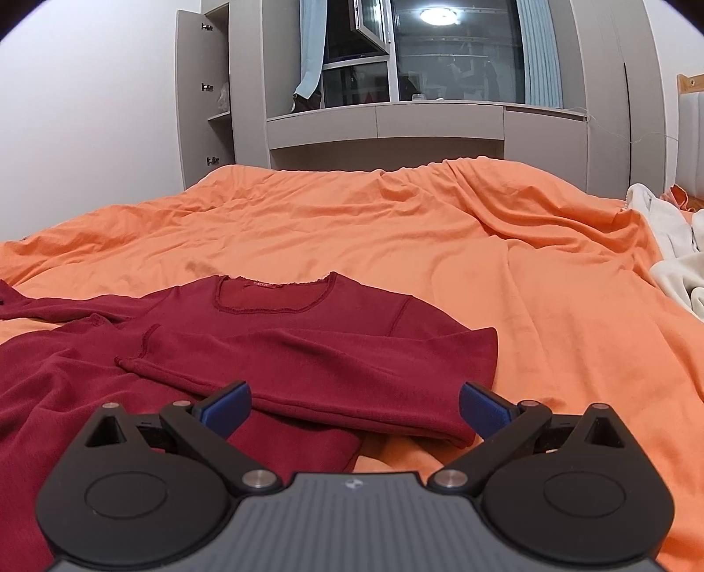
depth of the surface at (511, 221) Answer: 647 mm
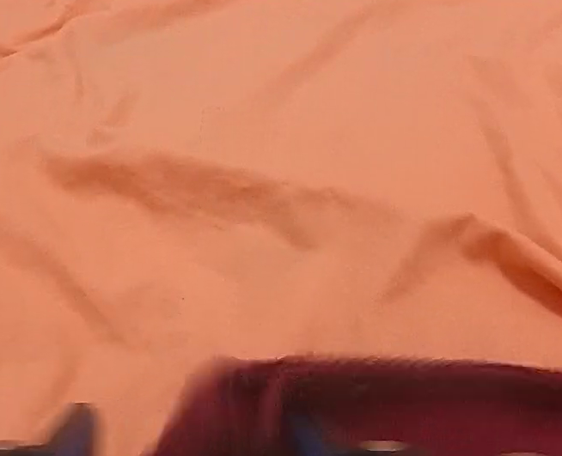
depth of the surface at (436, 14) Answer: 460 mm
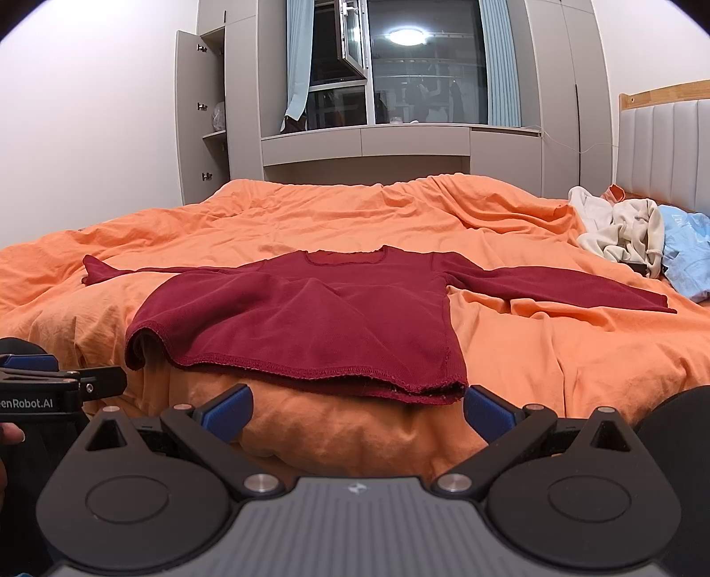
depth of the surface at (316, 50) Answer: 2062 mm
